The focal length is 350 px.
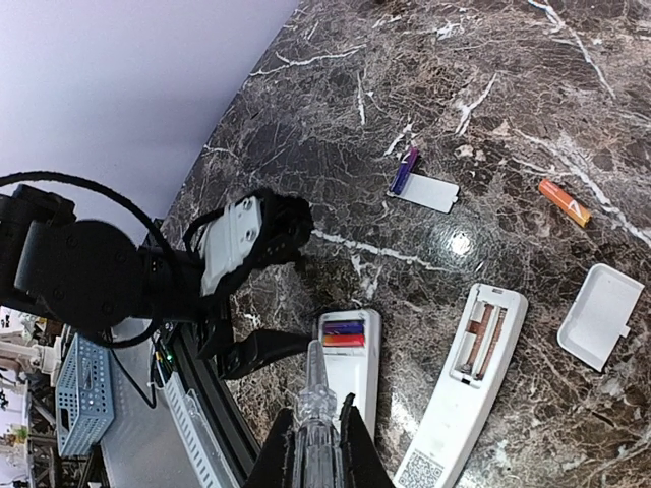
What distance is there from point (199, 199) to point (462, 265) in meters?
0.45

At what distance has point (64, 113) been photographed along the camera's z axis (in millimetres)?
489

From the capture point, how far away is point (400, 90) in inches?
12.68

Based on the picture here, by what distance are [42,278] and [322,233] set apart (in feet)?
0.81

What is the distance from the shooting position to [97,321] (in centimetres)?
14.5

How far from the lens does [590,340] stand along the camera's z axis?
153 millimetres

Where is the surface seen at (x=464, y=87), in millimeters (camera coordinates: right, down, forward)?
(132, -140, 270)

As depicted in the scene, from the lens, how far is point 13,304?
175mm

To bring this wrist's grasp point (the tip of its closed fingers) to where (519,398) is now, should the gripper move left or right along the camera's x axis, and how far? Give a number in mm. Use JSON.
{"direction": "right", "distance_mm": 125}

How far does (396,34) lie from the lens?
35.3cm

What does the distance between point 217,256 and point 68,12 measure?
0.57 m

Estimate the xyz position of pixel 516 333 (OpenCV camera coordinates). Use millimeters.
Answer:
(119, 53, 179)

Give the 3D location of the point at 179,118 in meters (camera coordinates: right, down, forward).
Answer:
(-0.259, -0.240, 0.599)

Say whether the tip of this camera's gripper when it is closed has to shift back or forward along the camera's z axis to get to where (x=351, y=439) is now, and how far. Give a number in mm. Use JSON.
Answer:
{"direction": "back", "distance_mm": 23}

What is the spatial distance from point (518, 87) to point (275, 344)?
0.918 ft

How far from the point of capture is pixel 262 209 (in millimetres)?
212

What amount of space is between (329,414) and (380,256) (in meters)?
0.20

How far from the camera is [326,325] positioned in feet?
0.91

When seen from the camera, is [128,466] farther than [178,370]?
Yes

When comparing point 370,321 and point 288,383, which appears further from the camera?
point 288,383

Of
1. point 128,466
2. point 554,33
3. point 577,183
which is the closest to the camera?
point 577,183

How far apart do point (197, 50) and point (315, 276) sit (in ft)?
1.63

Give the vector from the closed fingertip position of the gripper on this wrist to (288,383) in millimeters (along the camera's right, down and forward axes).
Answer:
(-26, 77, 211)

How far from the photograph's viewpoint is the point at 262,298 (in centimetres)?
36.7

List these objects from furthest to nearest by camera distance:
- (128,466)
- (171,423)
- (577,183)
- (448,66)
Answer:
(128,466)
(171,423)
(448,66)
(577,183)

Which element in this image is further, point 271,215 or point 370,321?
point 370,321

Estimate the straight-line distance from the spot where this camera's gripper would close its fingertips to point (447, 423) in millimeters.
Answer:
132
